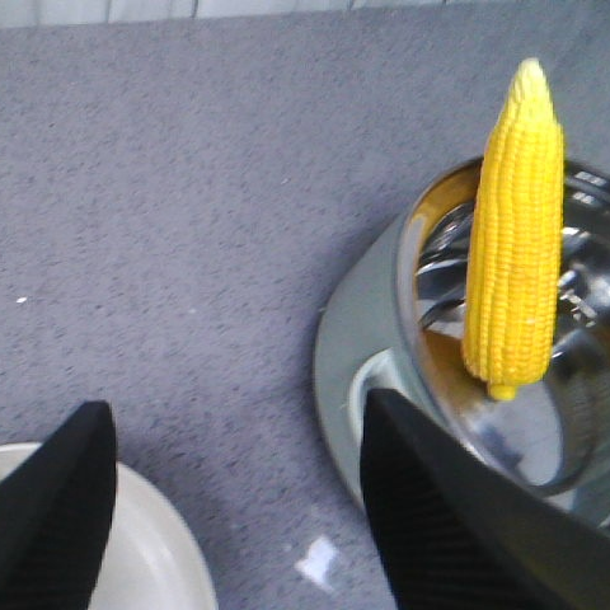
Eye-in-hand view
Operator: Suppose the fingertips of the gripper sit at the origin. Along the camera axes, x forward, y left, z up, where is the cob, in millimeters?
Robot: [216, -146, 38]
